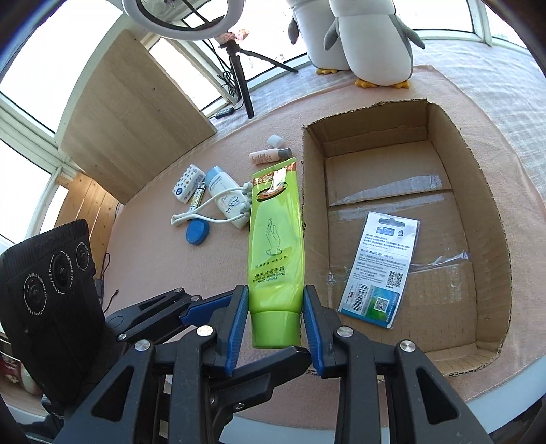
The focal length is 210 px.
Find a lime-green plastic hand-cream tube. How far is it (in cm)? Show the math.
Location: (275, 246)
Endpoints: (248, 253), (304, 253)
Size in the image = 304 - 248 = 56 px
Real size ≈ 3.8 cm
Depth = focal length × real size / size in the image = 210 × 3.8 / 56 = 14.2 cm
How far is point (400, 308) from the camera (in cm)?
16.2
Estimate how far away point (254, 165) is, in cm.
34.9
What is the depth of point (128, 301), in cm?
42.9
